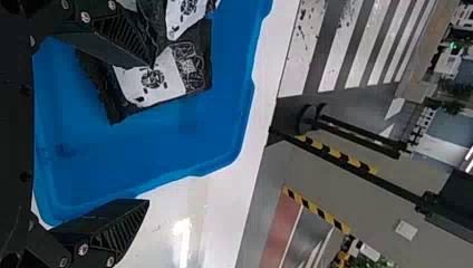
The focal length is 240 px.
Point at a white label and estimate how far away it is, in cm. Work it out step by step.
Location: (152, 86)
Edges: (122, 89), (178, 70)
Size in the image = √((178 - 122)² + (89 - 70)²) = 59 px
Physical size ≈ 6.3 cm
Distance = focal length × physical size / size in the image = 240 × 6.3 / 59 = 25.6 cm
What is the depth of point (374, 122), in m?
5.121
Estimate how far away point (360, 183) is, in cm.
217.2
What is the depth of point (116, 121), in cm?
26.2
